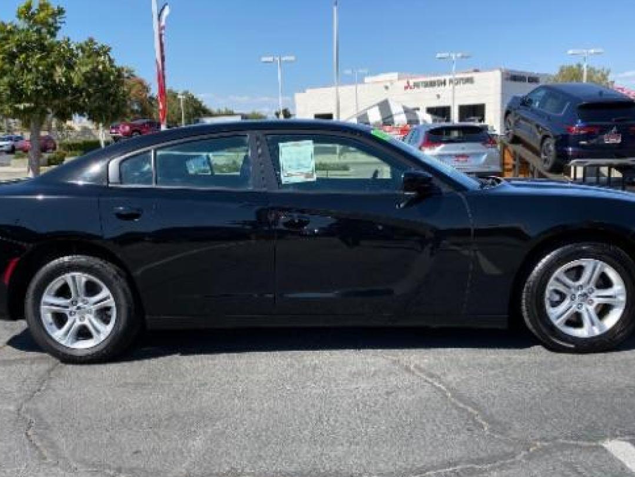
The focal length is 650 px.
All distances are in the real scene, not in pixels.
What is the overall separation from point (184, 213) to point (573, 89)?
9.39 meters

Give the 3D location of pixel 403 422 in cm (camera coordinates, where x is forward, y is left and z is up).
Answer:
(337, -45, -95)

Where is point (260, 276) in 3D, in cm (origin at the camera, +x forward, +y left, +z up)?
(416, 36, -24)

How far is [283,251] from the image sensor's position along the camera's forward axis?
412cm

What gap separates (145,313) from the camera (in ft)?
14.1

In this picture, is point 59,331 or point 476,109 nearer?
point 59,331

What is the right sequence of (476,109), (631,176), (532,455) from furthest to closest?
(476,109)
(631,176)
(532,455)

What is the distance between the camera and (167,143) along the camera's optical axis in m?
4.34

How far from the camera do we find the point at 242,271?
4158 mm

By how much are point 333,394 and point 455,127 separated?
984 cm

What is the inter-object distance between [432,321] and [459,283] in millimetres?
303

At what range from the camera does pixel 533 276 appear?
419 cm

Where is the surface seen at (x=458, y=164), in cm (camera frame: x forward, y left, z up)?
(1254, -271, 142)

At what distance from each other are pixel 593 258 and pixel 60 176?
3500 millimetres

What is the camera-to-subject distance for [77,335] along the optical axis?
170 inches

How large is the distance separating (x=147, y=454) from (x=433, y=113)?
234 ft

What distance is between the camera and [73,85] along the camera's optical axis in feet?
53.9

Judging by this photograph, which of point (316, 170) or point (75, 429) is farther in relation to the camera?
point (316, 170)

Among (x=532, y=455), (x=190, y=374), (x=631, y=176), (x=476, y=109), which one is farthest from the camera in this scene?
(x=476, y=109)

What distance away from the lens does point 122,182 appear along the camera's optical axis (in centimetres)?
426

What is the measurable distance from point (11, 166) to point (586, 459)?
3643cm

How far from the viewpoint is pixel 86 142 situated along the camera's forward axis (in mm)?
47681

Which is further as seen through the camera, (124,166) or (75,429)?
(124,166)
